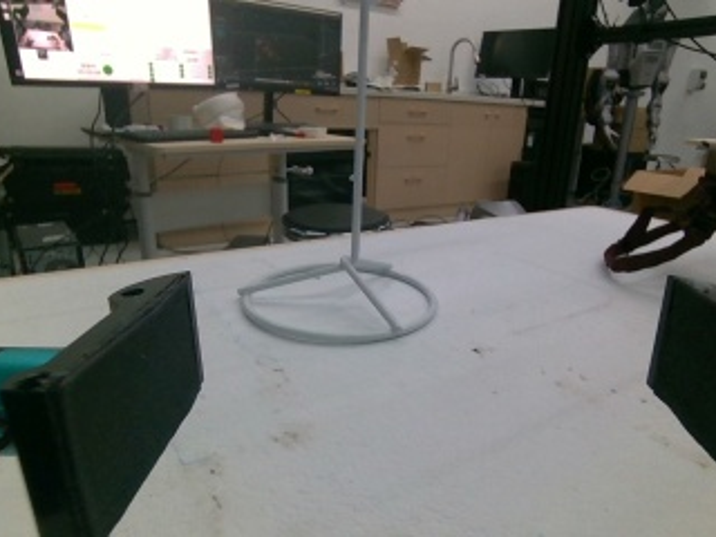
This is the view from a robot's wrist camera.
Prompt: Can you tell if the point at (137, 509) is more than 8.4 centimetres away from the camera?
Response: yes

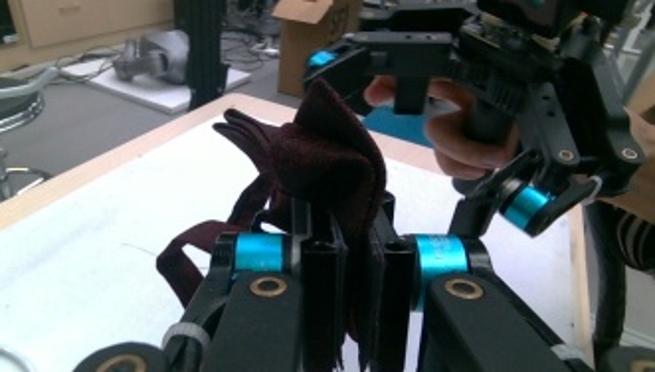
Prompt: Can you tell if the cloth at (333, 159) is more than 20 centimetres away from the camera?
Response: no

